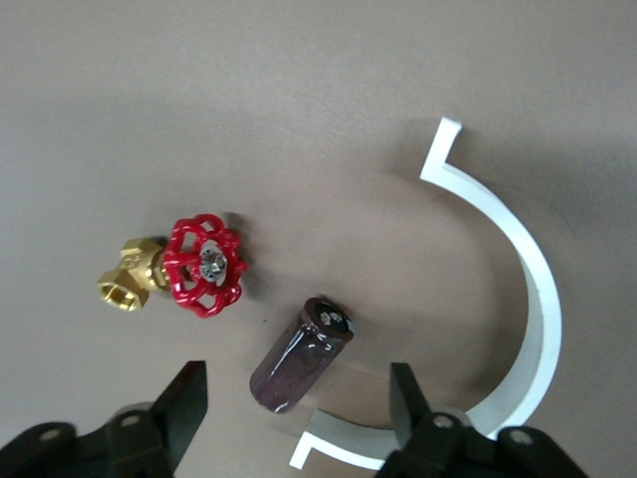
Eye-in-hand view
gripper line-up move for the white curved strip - 106 millimetres right and 36 millimetres up.
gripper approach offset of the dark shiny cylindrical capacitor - 26 millimetres.
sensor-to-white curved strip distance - 174 millimetres.
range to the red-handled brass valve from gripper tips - 74 millimetres.
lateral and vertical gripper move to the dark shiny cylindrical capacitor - 1 millimetre right and 5 millimetres up.
